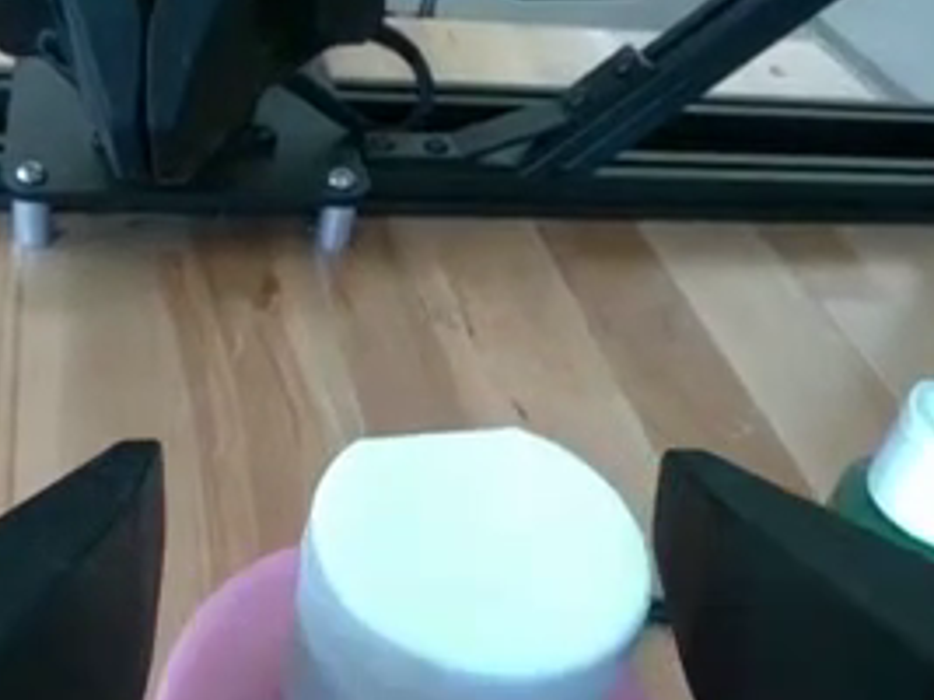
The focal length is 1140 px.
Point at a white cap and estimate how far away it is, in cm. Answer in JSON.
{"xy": [473, 558], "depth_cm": 8.6}
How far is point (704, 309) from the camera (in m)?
0.41
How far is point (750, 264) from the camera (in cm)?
43.5
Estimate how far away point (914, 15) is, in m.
2.85
